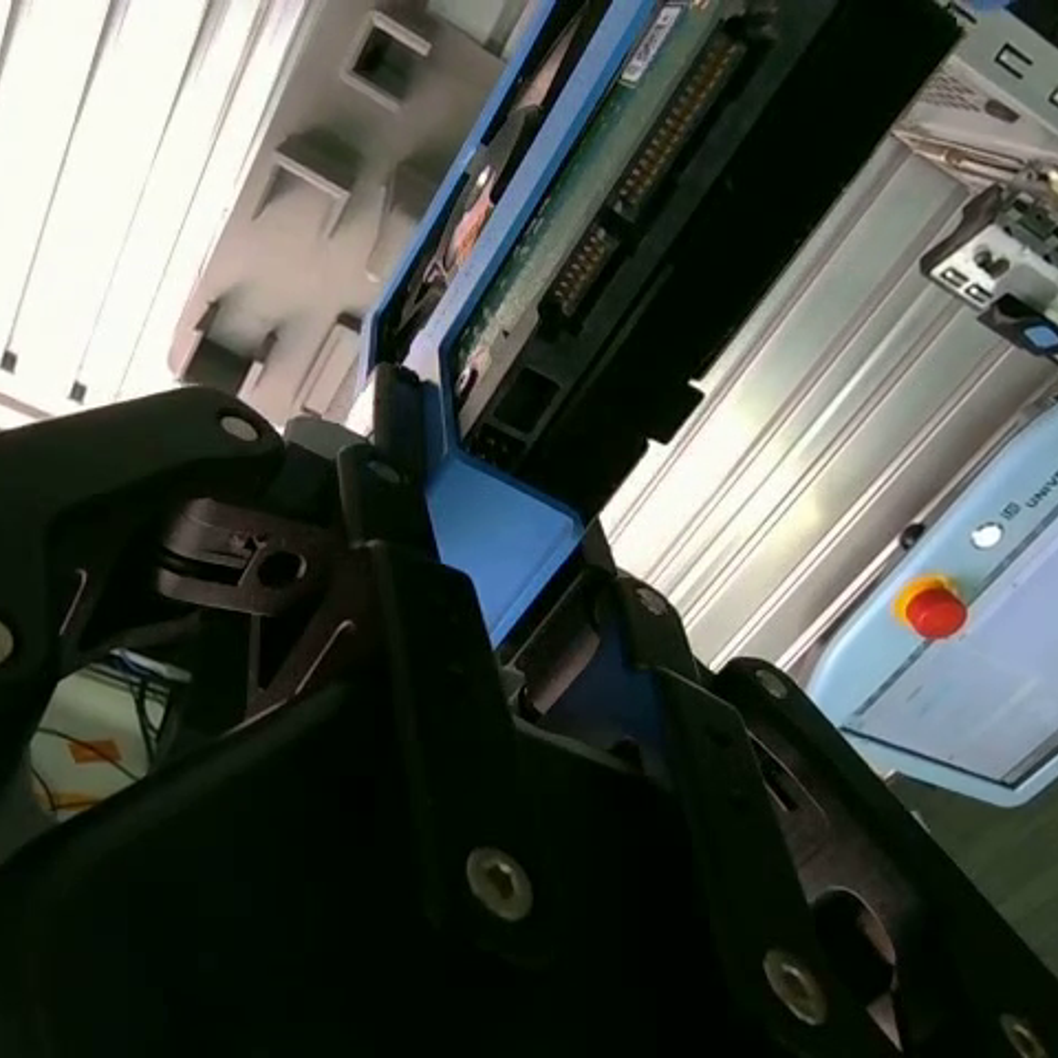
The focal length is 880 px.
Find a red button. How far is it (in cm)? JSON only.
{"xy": [935, 611], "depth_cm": 48.4}
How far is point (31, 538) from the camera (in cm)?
8.0
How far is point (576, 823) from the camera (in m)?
0.083
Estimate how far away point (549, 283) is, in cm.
12.8
